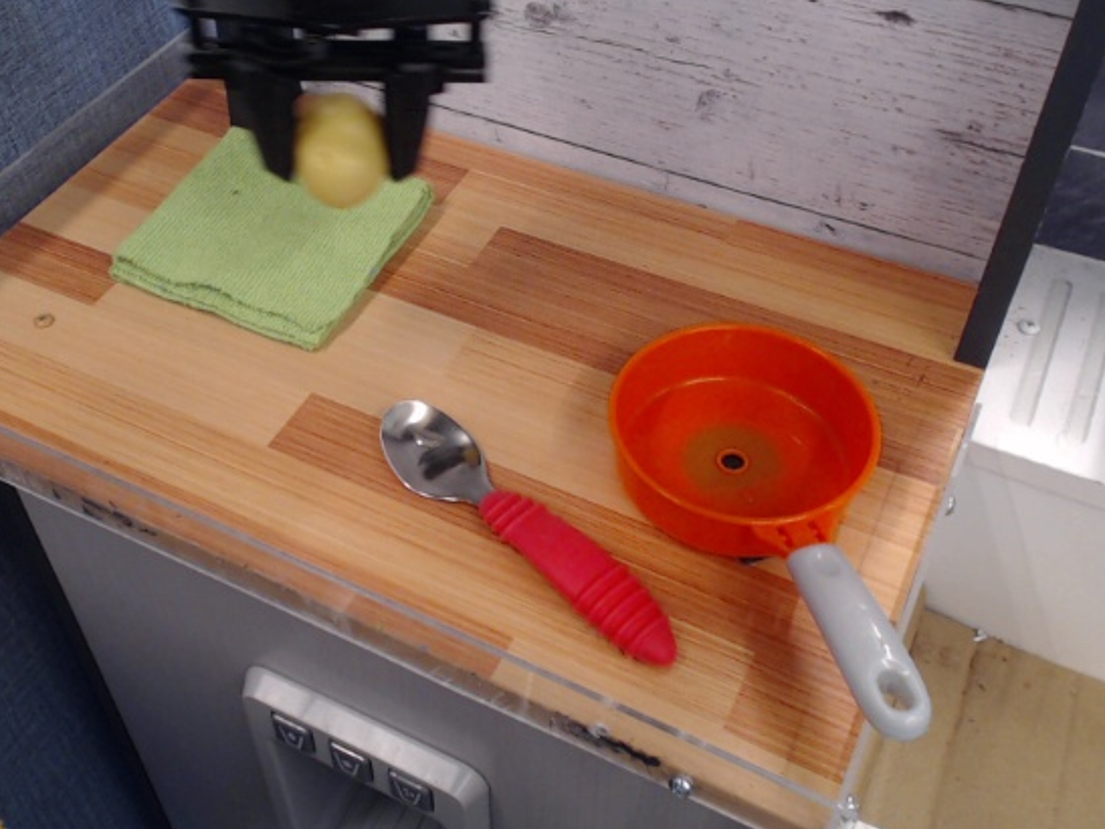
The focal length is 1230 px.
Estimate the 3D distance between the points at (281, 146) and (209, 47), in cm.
4.1
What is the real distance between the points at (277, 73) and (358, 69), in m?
0.027
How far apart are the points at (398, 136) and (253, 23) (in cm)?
6.1
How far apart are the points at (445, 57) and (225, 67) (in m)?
0.074
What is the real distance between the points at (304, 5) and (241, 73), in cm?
3.2
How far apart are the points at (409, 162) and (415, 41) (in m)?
0.046
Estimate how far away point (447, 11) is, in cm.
40.0
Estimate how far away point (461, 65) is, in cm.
41.6
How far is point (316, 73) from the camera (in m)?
0.415
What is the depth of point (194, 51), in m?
0.408
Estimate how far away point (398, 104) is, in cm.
41.5
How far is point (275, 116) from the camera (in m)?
0.416
